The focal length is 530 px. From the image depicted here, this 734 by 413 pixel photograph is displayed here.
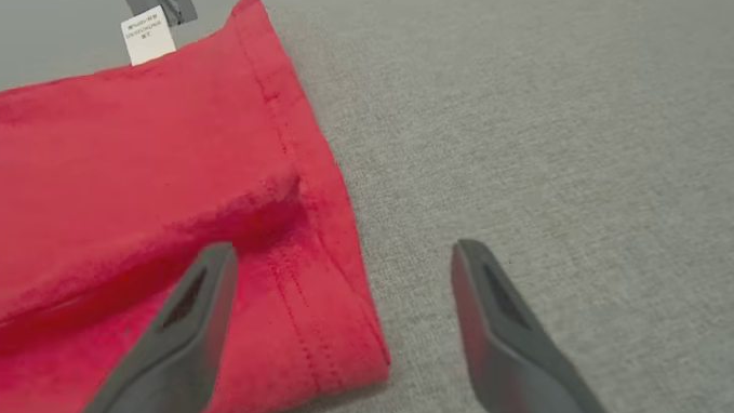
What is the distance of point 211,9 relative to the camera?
0.642m

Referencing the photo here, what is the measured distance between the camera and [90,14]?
59.9cm

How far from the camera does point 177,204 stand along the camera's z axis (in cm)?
18.1

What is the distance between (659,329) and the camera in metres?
0.140

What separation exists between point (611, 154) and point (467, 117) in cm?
5.3

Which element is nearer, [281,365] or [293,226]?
[281,365]

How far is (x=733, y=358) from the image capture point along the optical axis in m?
0.132

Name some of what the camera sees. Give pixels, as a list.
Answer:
- garment [22,266]

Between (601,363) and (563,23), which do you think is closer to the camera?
(601,363)

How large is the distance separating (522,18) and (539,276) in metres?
0.158

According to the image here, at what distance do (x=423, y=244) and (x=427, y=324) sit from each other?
1.11 inches

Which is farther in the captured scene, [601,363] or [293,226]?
[293,226]

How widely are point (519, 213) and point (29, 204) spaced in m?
0.180

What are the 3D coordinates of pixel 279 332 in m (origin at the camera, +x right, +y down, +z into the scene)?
(-0.022, 0.031, 0.130)

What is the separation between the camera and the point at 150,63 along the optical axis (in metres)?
0.277

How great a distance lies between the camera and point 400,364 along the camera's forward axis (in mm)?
139

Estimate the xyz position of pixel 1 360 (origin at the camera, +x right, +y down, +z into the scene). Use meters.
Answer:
(-0.104, 0.044, 0.144)

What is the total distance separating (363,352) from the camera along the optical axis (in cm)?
12.5
